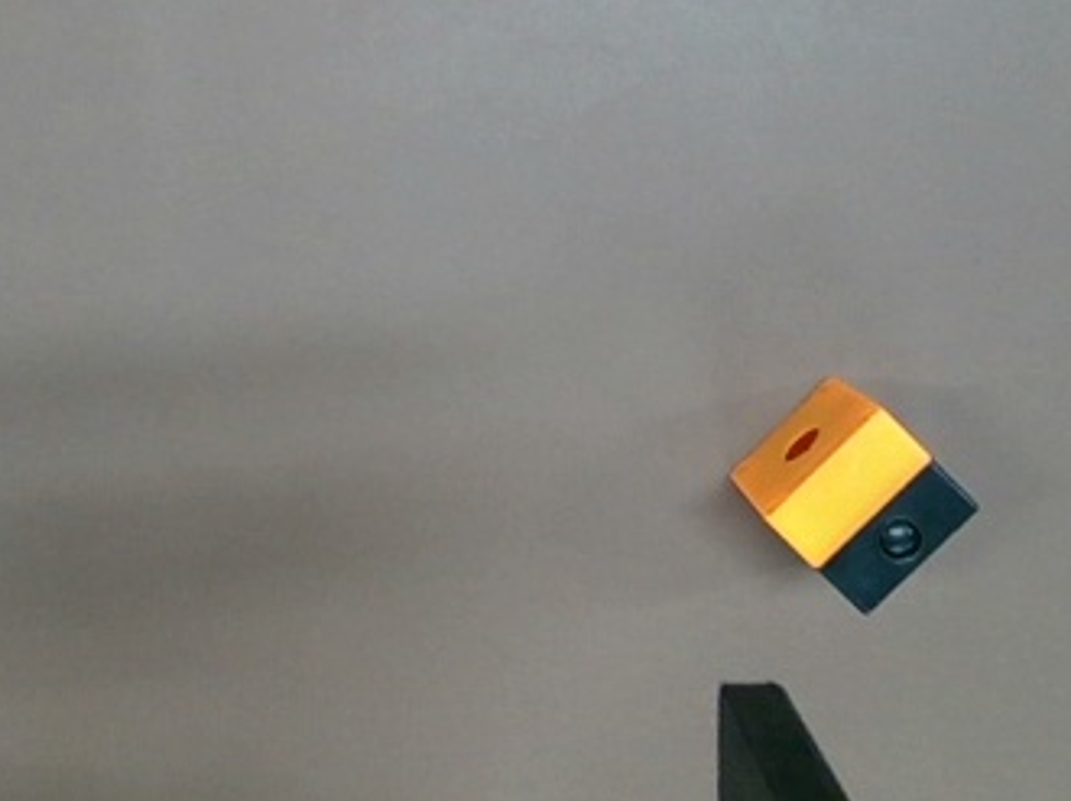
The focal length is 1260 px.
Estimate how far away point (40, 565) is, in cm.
63.9
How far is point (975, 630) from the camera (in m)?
0.64
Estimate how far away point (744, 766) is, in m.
0.16
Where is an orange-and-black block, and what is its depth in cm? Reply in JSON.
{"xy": [855, 494], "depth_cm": 55.5}
